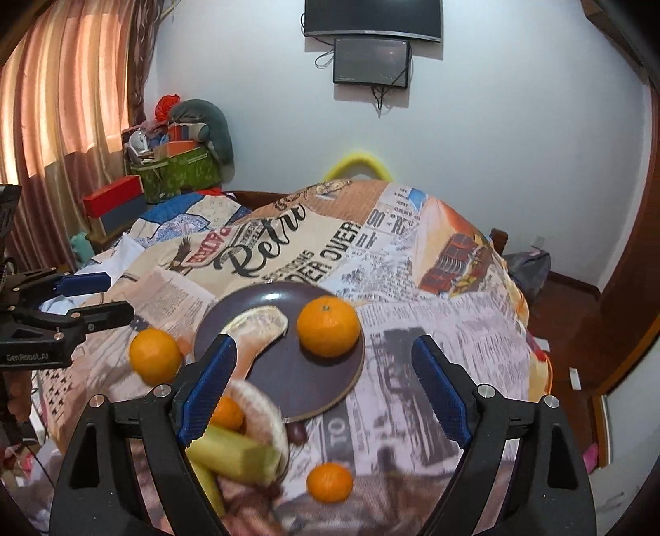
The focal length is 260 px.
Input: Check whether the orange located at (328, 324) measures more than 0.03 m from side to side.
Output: Yep.
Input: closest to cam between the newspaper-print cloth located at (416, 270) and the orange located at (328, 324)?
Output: I'd say the orange.
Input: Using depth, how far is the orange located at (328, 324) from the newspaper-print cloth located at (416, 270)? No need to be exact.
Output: About 0.24 m, straight-line.
